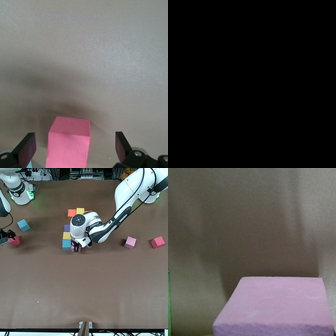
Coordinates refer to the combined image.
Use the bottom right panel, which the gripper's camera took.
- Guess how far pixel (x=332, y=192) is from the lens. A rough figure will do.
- Around 150 mm
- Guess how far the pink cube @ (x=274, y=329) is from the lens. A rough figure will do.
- Around 116 mm
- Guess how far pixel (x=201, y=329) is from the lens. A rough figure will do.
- Around 200 mm
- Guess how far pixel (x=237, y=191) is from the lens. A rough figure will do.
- Around 162 mm
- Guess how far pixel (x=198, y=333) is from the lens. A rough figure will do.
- Around 201 mm
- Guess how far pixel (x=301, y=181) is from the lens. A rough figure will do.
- Around 153 mm
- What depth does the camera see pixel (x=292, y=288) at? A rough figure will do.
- Around 153 mm
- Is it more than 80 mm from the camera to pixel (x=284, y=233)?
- Yes
